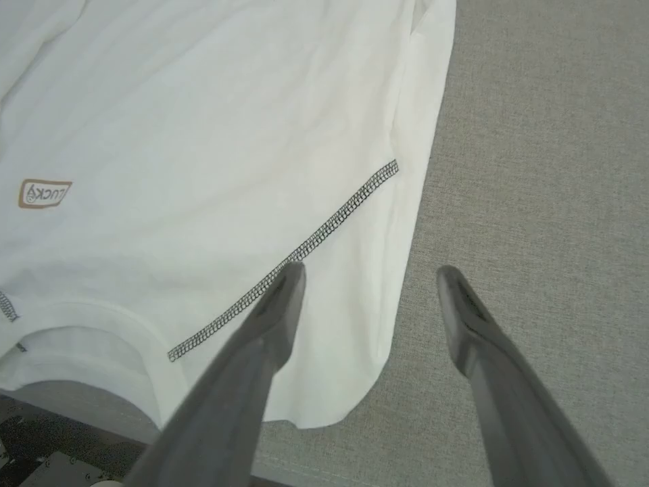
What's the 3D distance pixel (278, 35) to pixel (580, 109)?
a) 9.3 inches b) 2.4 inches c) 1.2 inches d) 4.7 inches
a
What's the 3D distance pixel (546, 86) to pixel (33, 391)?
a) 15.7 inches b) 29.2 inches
a
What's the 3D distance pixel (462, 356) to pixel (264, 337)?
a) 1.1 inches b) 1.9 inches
b
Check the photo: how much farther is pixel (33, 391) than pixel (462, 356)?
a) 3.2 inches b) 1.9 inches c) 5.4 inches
c
